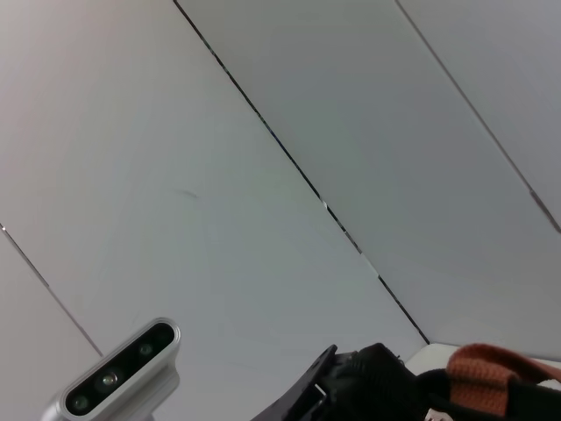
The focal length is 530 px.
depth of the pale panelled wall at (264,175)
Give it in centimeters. 83.7
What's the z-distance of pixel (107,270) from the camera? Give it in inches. 30.0
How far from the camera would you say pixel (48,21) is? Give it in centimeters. 78.7
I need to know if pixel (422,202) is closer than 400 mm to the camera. no
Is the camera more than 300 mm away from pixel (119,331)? yes
